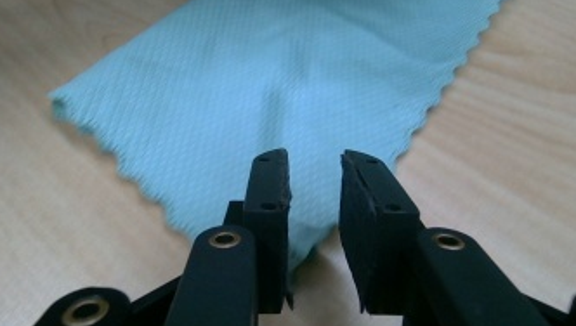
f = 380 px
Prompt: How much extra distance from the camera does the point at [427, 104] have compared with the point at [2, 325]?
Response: Around 0.053 metres

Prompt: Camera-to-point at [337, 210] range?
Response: Around 0.128 metres

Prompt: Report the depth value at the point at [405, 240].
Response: Around 0.073 metres

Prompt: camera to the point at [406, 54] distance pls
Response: Around 0.176 metres

